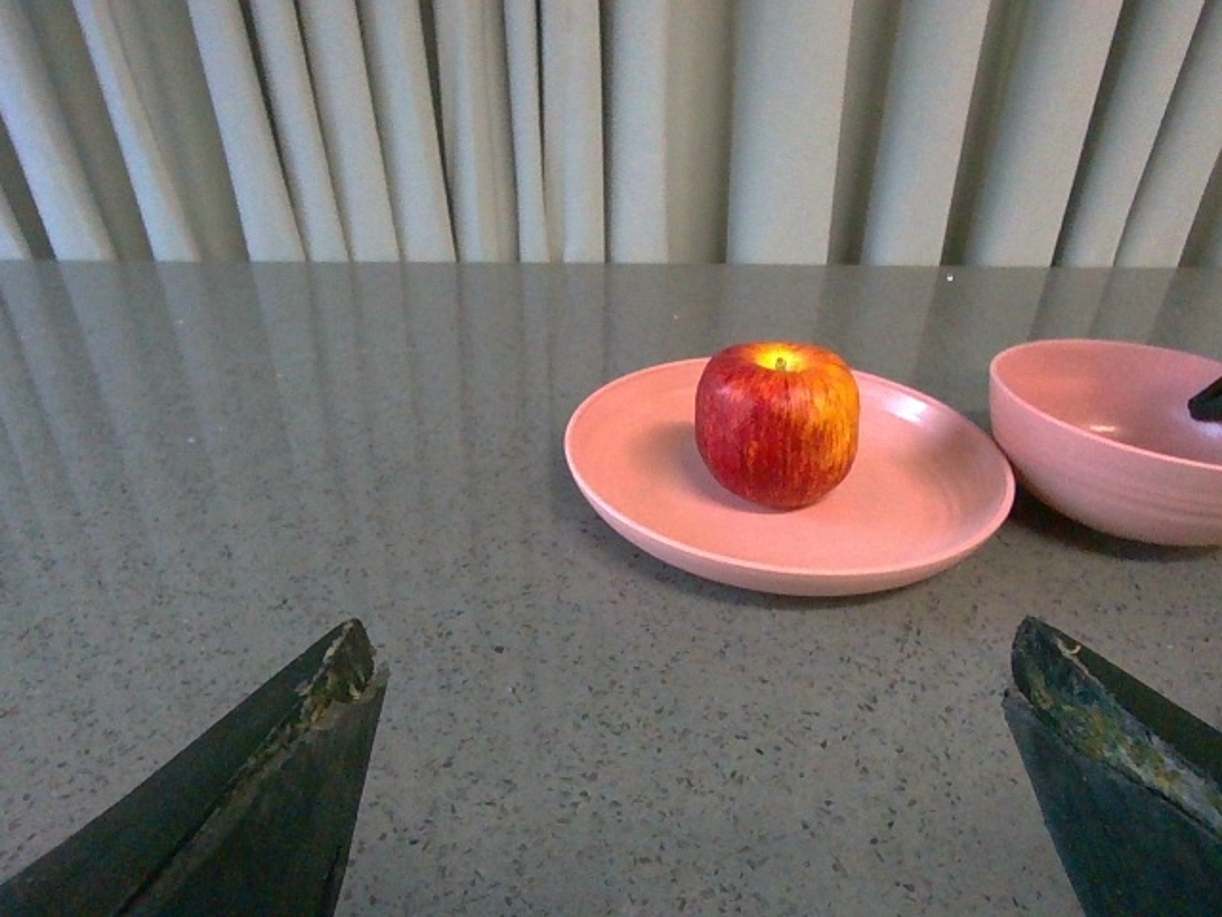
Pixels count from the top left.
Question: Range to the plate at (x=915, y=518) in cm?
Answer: 32.3

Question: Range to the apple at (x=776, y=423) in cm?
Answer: 29.5

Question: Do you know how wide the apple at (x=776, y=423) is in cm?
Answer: 6.5

